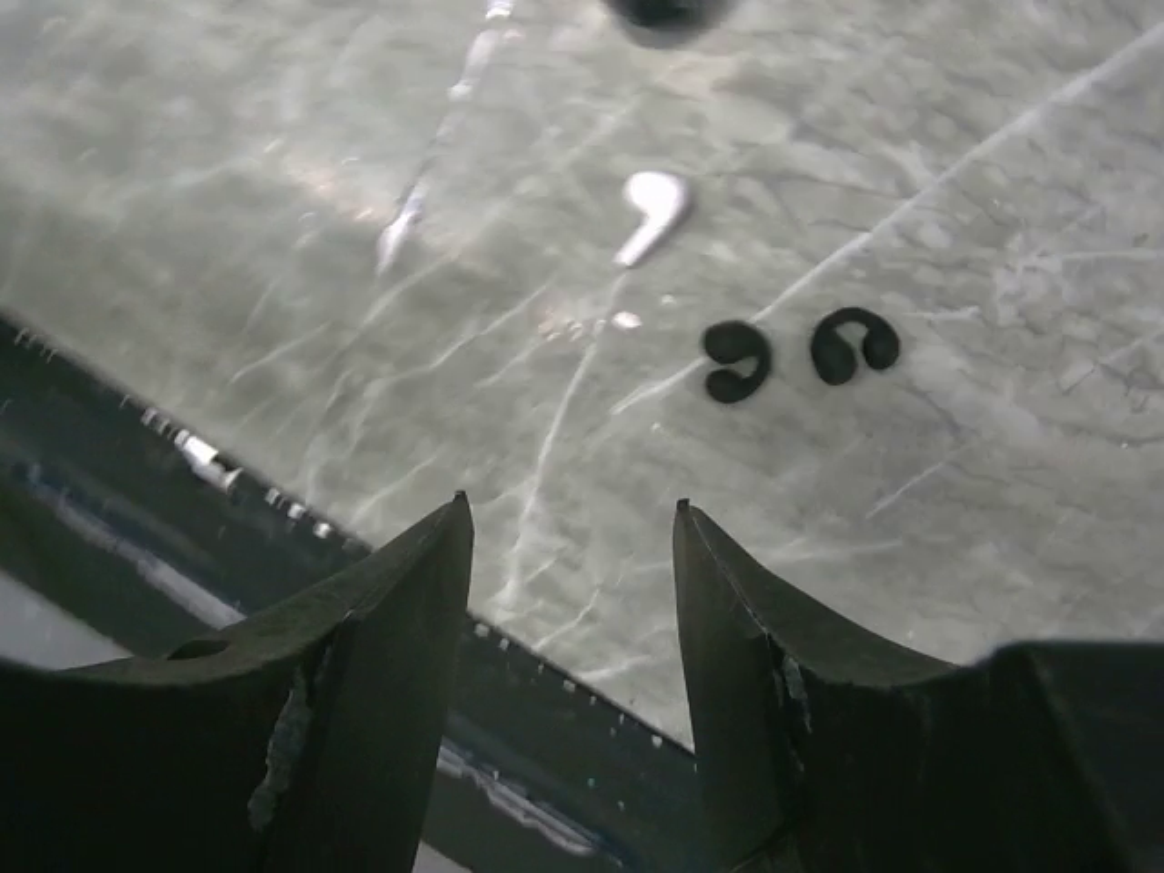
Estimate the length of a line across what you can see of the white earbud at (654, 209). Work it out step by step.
Actual span ≈ 2.4 cm
Edges: (649, 249), (659, 172)
Apparent span = √((659 − 649)² + (249 − 172)²) = 78 px
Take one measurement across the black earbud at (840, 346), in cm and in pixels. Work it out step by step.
Actual span ≈ 2.5 cm
Edges: (811, 357), (892, 329)
Apparent span = √((892 − 811)² + (357 − 329)²) = 86 px
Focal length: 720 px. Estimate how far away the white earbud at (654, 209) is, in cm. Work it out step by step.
Depth = focal length × actual span / apparent span = 720 × 2.4 / 78 = 22.2 cm
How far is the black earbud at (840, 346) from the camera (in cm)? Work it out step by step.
Depth = focal length × actual span / apparent span = 720 × 2.5 / 86 = 20.9 cm
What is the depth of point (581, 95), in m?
0.23
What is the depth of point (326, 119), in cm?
24.6
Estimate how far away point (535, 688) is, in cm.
29.0
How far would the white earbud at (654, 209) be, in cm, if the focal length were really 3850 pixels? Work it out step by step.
Depth = focal length × actual span / apparent span = 3850 × 2.4 / 78 = 118.5 cm
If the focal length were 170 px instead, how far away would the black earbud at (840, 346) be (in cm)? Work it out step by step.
Depth = focal length × actual span / apparent span = 170 × 2.5 / 86 = 4.9 cm
